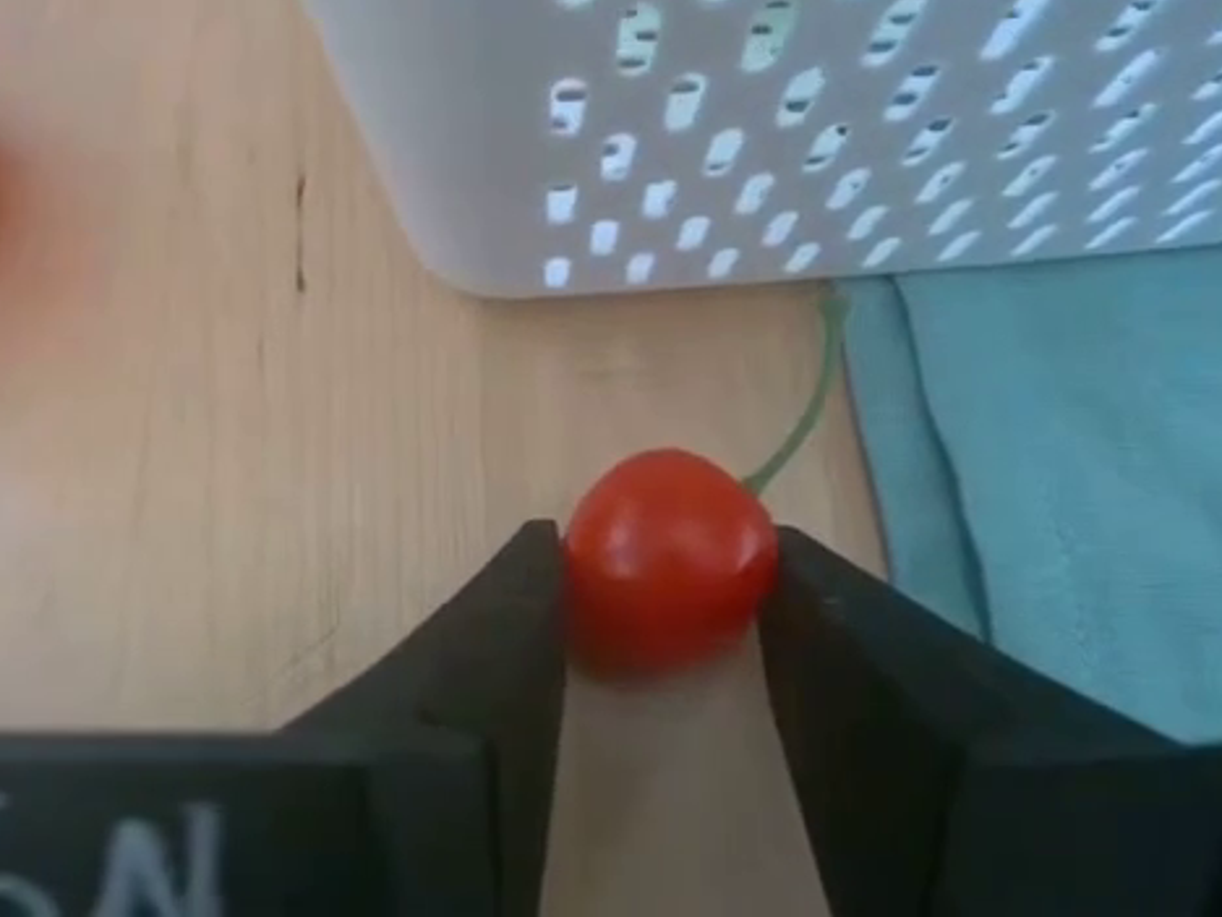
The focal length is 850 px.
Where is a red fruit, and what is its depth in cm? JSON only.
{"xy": [669, 539], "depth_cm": 9.1}
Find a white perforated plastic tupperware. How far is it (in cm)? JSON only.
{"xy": [646, 131], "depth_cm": 8.4}
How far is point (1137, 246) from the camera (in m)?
0.123
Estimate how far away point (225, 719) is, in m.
0.103
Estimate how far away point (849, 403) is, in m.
0.122
